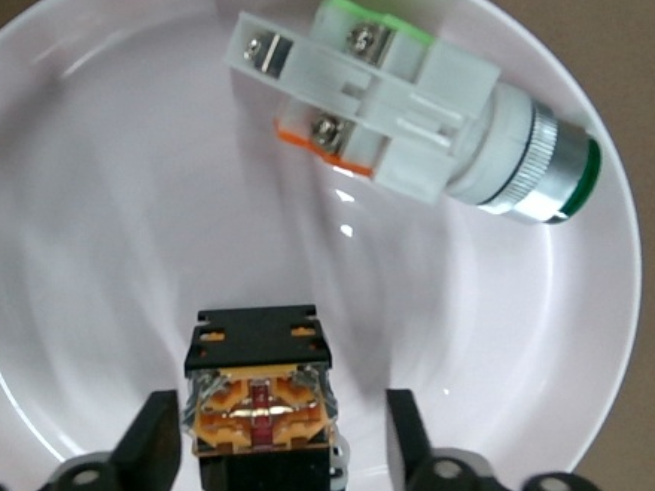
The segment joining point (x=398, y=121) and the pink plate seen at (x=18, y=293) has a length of 107 millimetres.
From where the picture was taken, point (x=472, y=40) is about 126 millimetres away.
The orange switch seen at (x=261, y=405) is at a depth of 135 millimetres.
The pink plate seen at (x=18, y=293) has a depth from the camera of 147 millimetres.
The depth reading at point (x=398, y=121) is 109 millimetres.
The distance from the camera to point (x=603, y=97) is 148 millimetres.
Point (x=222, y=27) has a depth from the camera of 126 millimetres.
